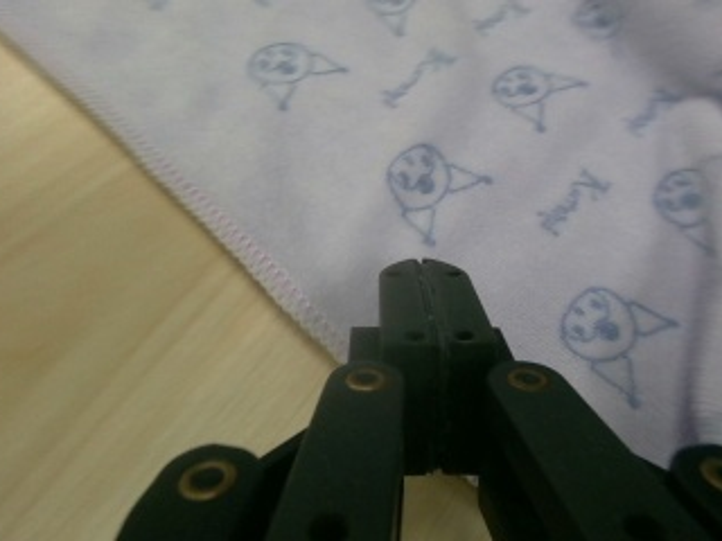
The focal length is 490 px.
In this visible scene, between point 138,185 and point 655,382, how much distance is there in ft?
0.450

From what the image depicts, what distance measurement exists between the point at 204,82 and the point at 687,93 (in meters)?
0.171

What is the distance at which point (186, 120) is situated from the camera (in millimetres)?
132

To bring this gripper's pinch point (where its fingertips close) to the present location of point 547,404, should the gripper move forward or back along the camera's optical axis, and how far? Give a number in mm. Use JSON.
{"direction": "back", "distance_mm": 50}

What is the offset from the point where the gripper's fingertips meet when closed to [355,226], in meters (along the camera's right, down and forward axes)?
(-0.014, -0.018, 0.008)

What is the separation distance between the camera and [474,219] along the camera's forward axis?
13.3cm

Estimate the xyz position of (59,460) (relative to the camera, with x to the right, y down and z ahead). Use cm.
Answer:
(-6.2, 3.9, 10.1)

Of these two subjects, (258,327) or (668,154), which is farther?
(668,154)

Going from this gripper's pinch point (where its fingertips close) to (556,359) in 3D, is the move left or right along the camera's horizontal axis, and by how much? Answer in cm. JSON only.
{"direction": "right", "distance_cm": 3.4}

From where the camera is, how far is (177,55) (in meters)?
0.149

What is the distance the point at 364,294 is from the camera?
112 millimetres

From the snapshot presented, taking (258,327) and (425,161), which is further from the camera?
(425,161)

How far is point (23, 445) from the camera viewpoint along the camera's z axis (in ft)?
0.331

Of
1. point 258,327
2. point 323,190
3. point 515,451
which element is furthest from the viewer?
point 323,190

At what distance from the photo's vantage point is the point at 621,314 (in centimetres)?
12.2

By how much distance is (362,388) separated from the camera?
6.9 centimetres

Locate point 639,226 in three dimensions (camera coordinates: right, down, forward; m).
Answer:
(0.085, -0.013, 0.146)

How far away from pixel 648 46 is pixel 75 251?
0.678 ft

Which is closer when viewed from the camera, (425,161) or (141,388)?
(141,388)

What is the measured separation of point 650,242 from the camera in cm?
14.2

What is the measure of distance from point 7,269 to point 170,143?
0.048m

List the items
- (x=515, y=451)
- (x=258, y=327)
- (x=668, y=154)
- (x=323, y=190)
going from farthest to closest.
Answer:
(x=668, y=154) > (x=323, y=190) > (x=258, y=327) > (x=515, y=451)

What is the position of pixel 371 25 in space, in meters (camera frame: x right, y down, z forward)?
(0.004, -0.086, 0.172)

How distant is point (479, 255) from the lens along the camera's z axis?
12.7cm

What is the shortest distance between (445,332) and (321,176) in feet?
0.217

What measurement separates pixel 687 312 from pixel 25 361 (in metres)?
0.163

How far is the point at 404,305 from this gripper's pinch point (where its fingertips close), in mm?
26
